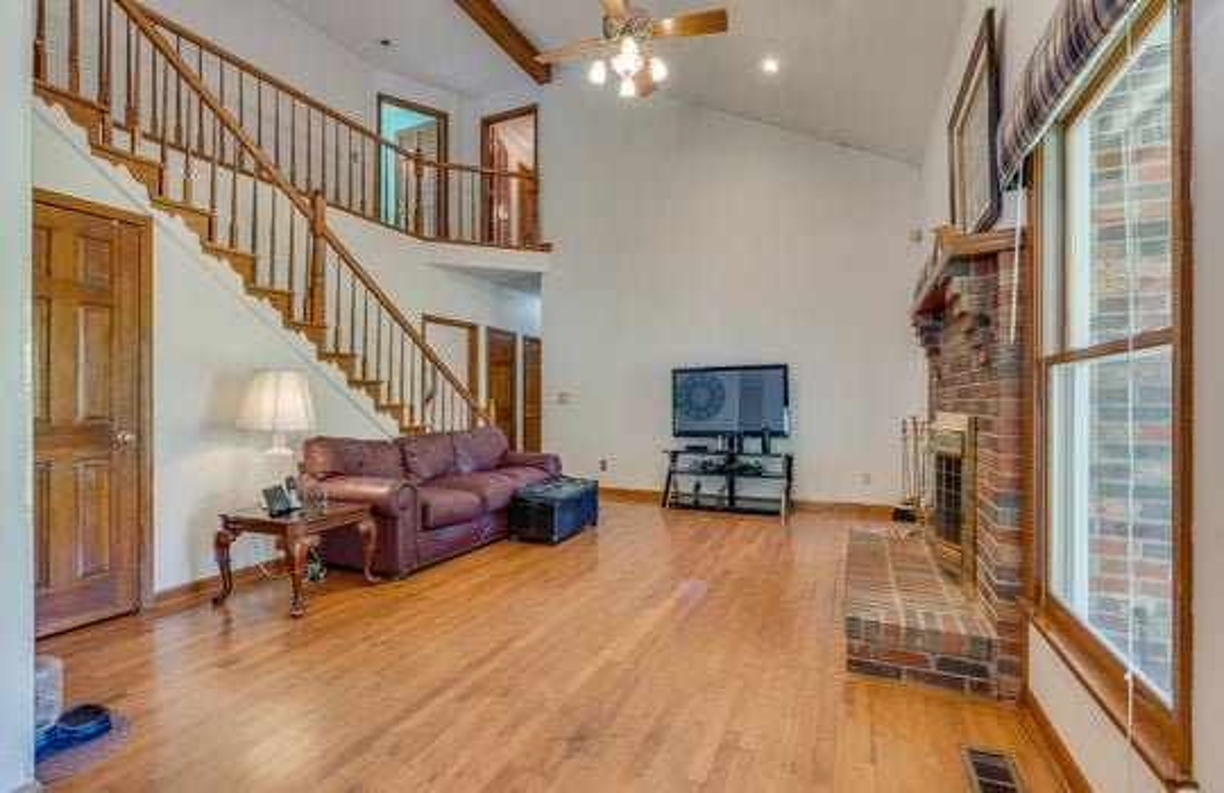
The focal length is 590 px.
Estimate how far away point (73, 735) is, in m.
1.916
